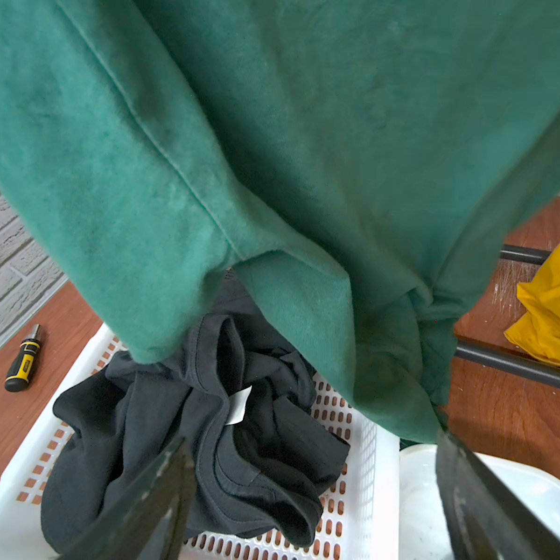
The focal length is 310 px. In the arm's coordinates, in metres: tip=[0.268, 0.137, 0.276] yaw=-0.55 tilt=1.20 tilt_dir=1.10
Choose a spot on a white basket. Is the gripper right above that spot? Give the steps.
White basket: pixel (368, 528)
Where the gripper would land: (363, 530)
Gap right in the picture ≈ 0.004 m
Gap up in the picture ≈ 0.000 m
Picture right, in the arm's axes = (cos(yaw), sin(yaw)) = (cos(-0.55), sin(-0.55)) = (0.853, -0.523)
Picture up, in the arm's axes = (-sin(yaw), cos(yaw)) = (0.523, 0.853)
Move = gap right × picture right + gap up × picture up = 0.004 × (0.853, -0.523) + 0.000 × (0.523, 0.853) = (0.003, -0.002) m
New position = tip + move = (0.268, 0.137) + (0.003, -0.002) = (0.271, 0.135) m
Length of the move = √(0.003² + (-0.002)²) = 0.004 m
Lined up (within 0.02 m)? 0.004 < 0.02, so yes
